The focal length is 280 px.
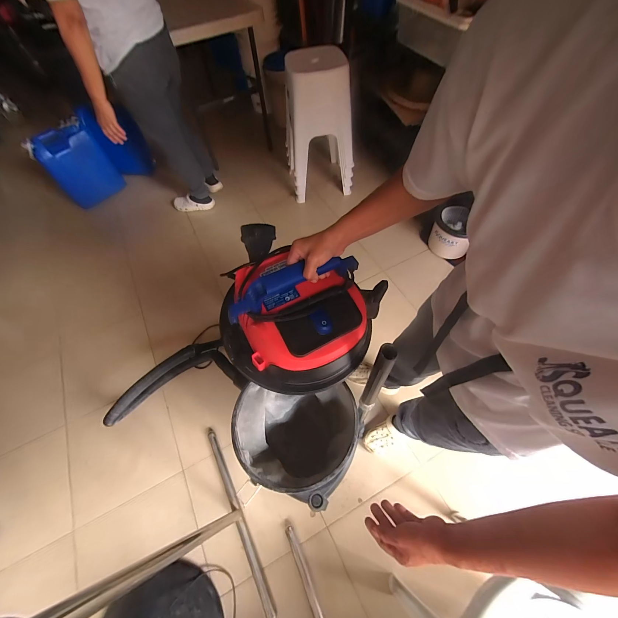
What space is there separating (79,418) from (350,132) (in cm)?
184.0

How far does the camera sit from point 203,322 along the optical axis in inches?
58.72

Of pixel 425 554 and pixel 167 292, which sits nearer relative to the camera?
pixel 425 554

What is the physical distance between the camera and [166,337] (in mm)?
1367

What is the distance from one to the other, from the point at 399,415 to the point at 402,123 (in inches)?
56.24

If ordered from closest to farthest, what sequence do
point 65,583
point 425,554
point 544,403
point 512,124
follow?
point 512,124
point 544,403
point 425,554
point 65,583

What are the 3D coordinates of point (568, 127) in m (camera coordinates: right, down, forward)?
(0.151, -0.105, 0.163)

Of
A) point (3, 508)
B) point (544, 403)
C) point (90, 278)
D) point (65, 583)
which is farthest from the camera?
point (90, 278)

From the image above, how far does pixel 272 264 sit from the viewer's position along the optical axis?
55.5cm

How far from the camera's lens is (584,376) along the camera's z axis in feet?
0.68

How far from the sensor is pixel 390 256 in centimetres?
148.2

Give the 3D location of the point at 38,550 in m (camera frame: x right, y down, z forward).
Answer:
(-0.938, 0.839, 0.973)

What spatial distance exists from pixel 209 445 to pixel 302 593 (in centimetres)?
56.2

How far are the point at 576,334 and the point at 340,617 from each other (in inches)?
44.54

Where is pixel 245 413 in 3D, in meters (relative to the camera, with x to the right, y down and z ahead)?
(-0.171, 0.281, 0.755)

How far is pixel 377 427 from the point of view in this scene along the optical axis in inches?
41.98

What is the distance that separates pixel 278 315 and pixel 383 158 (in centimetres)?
149.3

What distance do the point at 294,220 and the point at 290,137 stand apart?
1.561 feet

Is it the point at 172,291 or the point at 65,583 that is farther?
the point at 172,291

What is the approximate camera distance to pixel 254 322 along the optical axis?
0.49m

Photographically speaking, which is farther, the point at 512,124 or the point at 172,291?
the point at 172,291

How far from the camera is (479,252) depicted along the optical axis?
0.913ft

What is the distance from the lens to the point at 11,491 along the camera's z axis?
106.6cm
